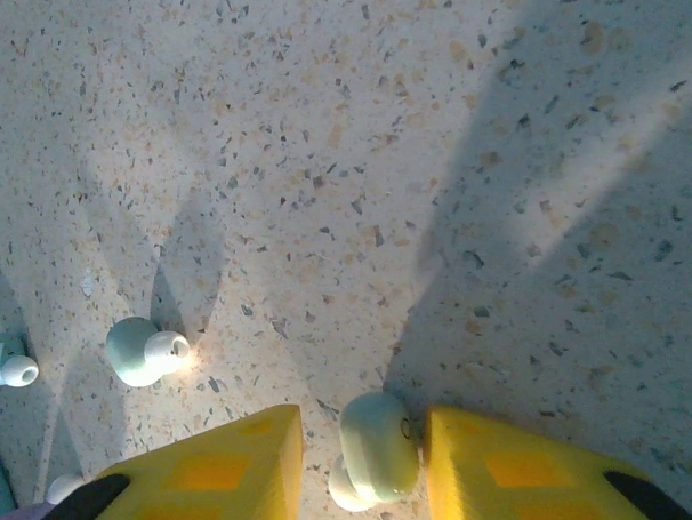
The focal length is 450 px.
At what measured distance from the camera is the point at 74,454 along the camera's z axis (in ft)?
0.576

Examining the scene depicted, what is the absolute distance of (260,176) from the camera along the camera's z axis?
11.8cm

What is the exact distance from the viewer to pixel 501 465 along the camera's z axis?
70 mm

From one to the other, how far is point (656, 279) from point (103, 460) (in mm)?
182

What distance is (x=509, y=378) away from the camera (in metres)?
0.085

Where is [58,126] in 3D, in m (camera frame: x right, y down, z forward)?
(-0.111, -0.052, 0.173)

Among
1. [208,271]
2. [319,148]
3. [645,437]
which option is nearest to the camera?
[645,437]

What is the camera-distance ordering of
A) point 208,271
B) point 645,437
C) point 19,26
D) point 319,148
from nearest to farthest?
point 645,437 < point 319,148 < point 208,271 < point 19,26

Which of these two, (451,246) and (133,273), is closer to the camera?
(451,246)

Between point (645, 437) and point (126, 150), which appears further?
point (126, 150)

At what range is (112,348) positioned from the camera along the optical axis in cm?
13.2

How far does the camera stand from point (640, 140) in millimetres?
72

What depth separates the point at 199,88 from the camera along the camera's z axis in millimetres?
129

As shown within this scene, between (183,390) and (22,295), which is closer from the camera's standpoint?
(183,390)

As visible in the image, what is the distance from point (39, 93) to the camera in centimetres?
18.1

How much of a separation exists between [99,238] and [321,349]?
0.331 ft

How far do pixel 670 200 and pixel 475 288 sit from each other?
0.116 feet

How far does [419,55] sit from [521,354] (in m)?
0.064

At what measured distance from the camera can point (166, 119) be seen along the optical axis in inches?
5.42

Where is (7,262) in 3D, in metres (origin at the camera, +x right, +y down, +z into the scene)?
(-0.152, 0.001, 0.202)

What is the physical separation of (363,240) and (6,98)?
0.191 m

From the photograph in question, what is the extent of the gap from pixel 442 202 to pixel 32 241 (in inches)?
7.07

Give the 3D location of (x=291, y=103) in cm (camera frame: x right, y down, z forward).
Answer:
(-1.3, -3.9, 11.1)
